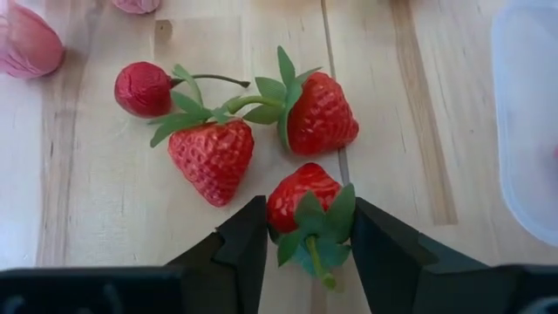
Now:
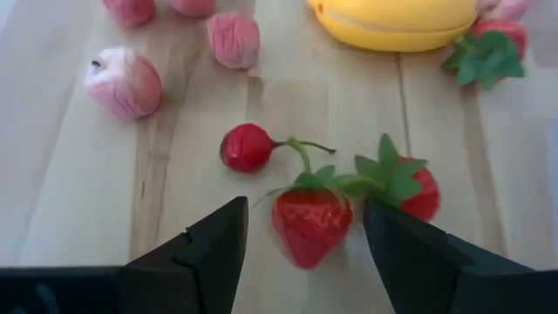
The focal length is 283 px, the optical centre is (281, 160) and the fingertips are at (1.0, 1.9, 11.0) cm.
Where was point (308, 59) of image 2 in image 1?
out of view
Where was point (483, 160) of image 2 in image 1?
[418, 74]
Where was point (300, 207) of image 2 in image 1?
[189, 136]
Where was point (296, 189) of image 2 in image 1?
[192, 122]
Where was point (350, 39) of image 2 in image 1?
out of view
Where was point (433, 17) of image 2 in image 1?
out of view
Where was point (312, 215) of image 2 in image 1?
[198, 142]
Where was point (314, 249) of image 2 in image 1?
[214, 180]
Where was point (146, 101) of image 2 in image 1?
[40, 57]
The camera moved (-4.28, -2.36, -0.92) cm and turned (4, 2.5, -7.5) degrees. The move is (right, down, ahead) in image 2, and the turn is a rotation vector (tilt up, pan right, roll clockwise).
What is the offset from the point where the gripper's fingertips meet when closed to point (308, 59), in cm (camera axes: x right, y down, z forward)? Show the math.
In image 1: out of view, so can't triangulate
Depth ≈ 16.0 cm
Right of the camera = (x − centre x) × depth ÷ focal length = (308 − 281) × 16.0 ÷ 283 = 1.5 cm
Down from the camera = (y − centre y) × depth ÷ focal length = (59 − 160) × 16.0 ÷ 283 = -5.7 cm
From the fingertips = (right, down, depth) − fingertips = (1.5, -5.7, 16.0) − (1.0, 1.9, 11.0) = (0.5, -7.6, 5.0) cm
Would the fingertips close on that exact spot? no
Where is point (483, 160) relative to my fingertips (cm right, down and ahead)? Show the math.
In image 1: (418, 74)
Lens distortion: small
Without the rotation = (418, 74) rotated by (-4, -2.5, 7.5) degrees = (409, 114)
Shift in x = 409 − 483 = -74 px
Pixels from centre = 409 − 281 = 128 px
Depth = (focal length × move right − pixels from centre × move ahead) ÷ shift = (283 × (-4.28) − 128 × (-0.92)) ÷ (-74) = (-1211.24 − (-117.76)) ÷ (-74) = -1093.48 ÷ (-74) = 14.8 cm
Right of the camera = (x − centre x) × depth ÷ focal length = (483 − 281) × 14.8 ÷ 283 = 10.6 cm
Down from the camera = (y − centre y) × depth ÷ focal length = (160 − 160) × 14.8 ÷ 283 = 0.0 cm
From the fingertips = (right, down, depth) − fingertips = (10.6, 0.0, 14.8) − (1.0, 1.9, 11.0) = (9.6, -1.9, 3.8) cm
Would the fingertips close on that exact spot? no
